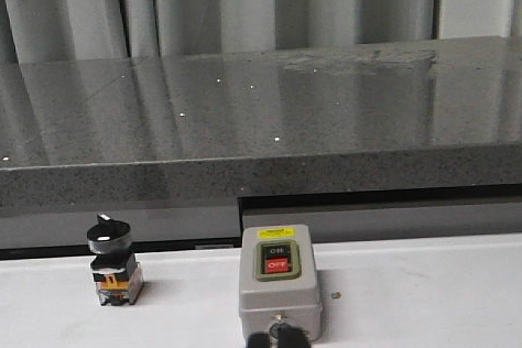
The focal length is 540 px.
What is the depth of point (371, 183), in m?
0.494
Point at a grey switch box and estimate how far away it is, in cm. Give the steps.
Pixel: (280, 291)
Edge pixels: (239, 282), (317, 282)
Apparent span = 317 − 239 = 78 px
True span ≈ 5.6 cm
Depth = focal length × true span / apparent span = 540 × 5.6 / 78 = 38.8 cm
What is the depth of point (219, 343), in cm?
40.5
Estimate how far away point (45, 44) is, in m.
1.056
